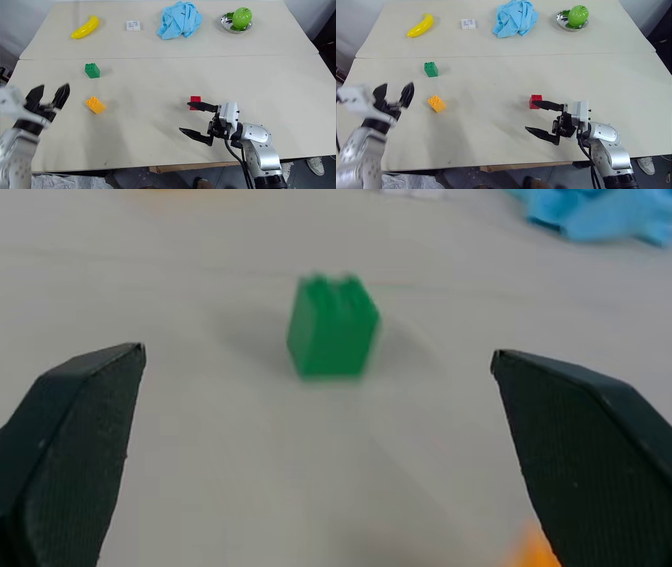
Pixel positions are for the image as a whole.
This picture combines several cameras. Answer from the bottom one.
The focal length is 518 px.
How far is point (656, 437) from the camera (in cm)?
6.6
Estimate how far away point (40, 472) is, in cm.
6.1
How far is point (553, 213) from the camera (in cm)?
45.5
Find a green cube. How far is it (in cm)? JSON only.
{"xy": [332, 325], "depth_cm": 21.9}
